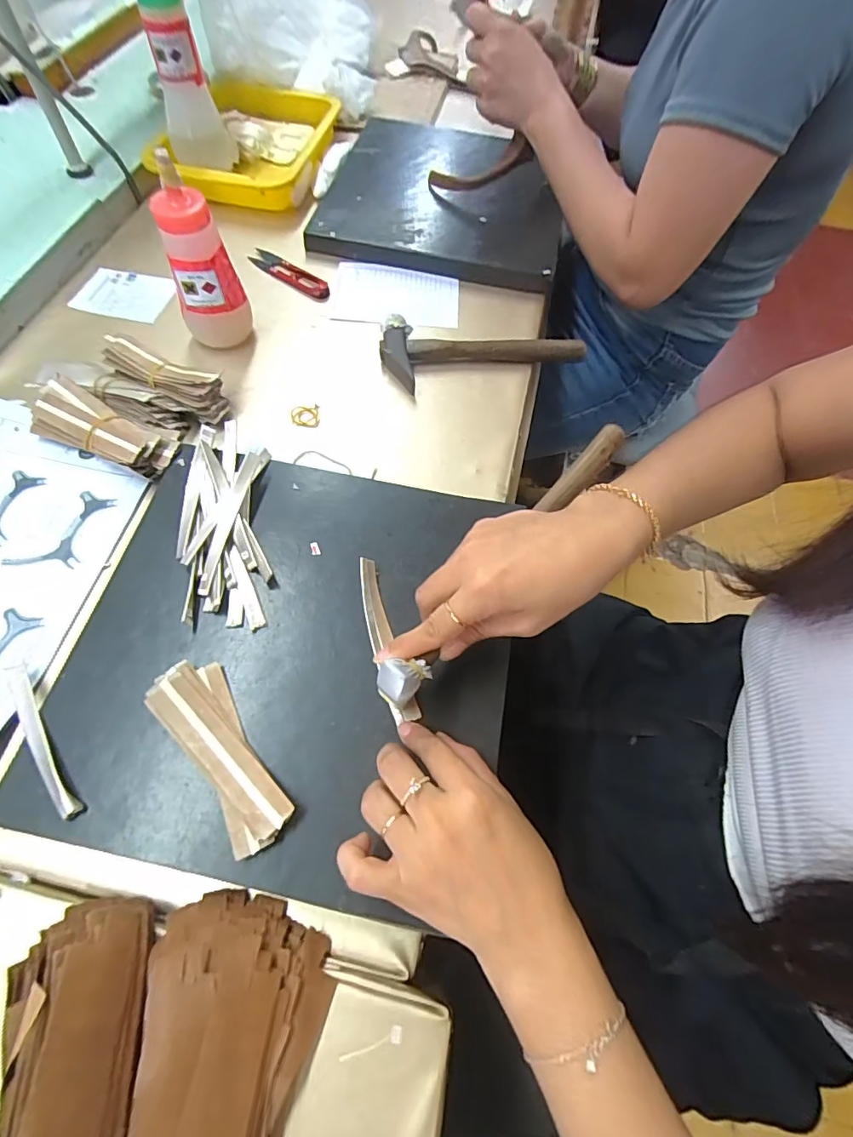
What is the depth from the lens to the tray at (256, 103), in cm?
66.2
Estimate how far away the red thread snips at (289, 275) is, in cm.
57.0
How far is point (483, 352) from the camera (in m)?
0.495
